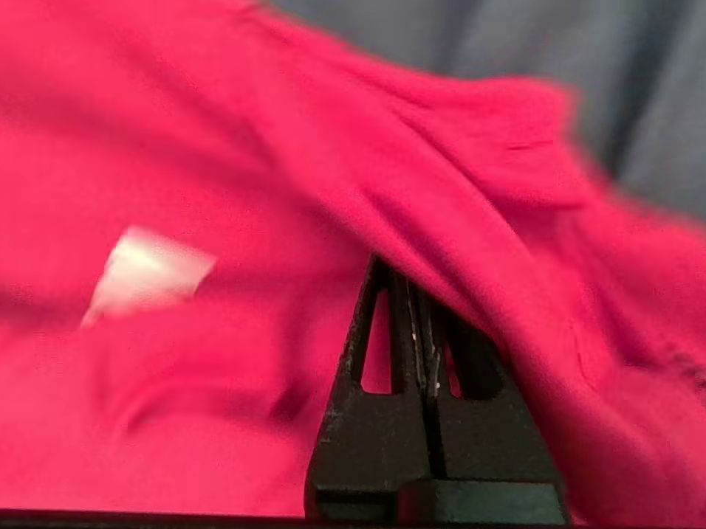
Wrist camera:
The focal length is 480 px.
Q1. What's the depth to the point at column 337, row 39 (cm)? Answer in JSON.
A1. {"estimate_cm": 12.4}

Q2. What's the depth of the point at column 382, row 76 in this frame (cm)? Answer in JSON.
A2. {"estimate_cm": 11.4}

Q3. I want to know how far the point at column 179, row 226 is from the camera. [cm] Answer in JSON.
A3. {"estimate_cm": 11.9}

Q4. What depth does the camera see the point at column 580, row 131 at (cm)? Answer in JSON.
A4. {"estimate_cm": 12.4}

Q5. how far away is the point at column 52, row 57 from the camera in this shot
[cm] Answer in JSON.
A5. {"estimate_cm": 11.5}

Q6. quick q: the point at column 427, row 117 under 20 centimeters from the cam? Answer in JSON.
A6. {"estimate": true}

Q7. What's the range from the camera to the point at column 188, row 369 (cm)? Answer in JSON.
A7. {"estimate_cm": 11.7}

